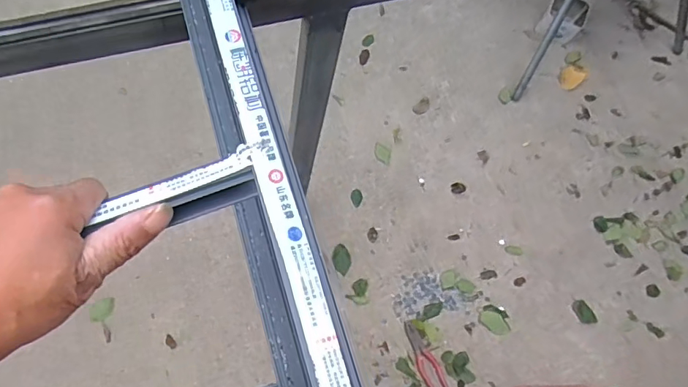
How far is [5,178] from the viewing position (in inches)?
47.23

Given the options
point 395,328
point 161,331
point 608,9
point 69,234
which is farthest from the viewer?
point 608,9

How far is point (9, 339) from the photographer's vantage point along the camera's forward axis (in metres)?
0.236

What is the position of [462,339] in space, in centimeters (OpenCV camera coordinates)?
(29.9, 38.5, 136.0)

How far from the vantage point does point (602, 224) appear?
1.561 m

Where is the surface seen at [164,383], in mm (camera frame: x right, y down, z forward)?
(-453, 479, 1171)

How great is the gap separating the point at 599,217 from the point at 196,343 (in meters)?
1.206

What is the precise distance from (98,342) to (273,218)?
1.011m

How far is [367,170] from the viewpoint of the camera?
57.49 inches

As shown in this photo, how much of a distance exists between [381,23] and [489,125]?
47.4cm

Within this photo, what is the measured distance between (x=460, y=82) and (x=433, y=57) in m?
0.119

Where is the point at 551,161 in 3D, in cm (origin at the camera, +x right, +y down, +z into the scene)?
(60.7, -9.8, 160.5)

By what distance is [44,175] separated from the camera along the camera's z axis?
4.120ft

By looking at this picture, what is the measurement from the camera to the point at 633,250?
1.549 m

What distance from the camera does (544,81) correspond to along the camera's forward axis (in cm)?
167.1

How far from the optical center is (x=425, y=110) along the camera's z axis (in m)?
1.568

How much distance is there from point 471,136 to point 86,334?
4.045 ft

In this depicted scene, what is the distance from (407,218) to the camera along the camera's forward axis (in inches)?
56.73

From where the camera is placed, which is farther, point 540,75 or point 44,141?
point 540,75

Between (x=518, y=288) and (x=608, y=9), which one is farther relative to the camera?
(x=608, y=9)

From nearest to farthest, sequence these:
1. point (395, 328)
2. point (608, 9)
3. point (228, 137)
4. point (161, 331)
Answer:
point (228, 137), point (161, 331), point (395, 328), point (608, 9)

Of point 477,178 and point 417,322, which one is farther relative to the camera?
point 477,178

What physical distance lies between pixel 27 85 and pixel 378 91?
1.075 meters
